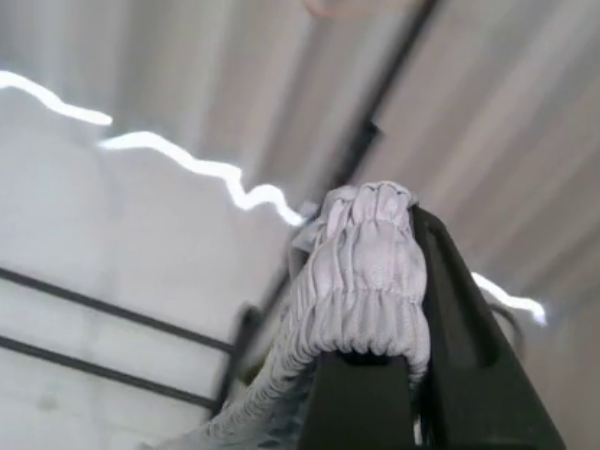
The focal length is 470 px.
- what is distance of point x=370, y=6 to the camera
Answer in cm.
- 114.7 cm
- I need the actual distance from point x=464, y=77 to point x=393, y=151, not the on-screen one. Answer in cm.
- 29.5 cm
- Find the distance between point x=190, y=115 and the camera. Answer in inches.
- 57.6 in
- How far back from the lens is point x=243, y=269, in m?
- 1.347 m
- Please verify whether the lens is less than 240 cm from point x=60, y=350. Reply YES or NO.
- YES
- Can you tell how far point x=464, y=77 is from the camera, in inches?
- 47.9 in
